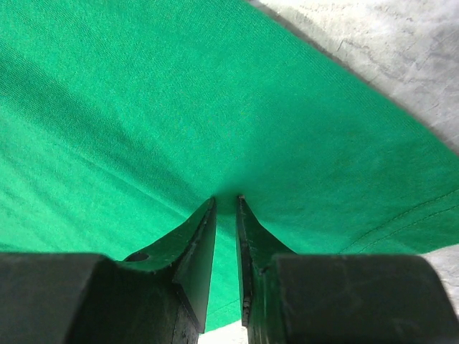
For alignment with the green cloth at (144, 109), would you move the gripper left or right?
=> left
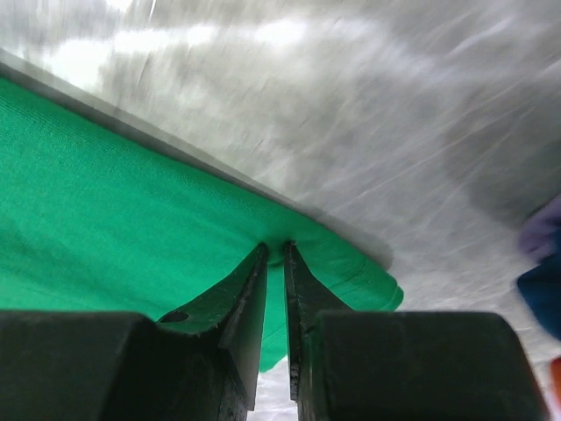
For alignment with the green cloth at (111, 225), would you move the gripper left or right?
=> left
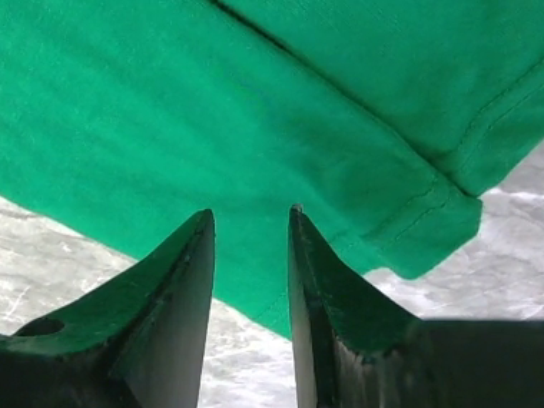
For alignment with the green cloth at (132, 20), would you move the gripper left or right?
=> left
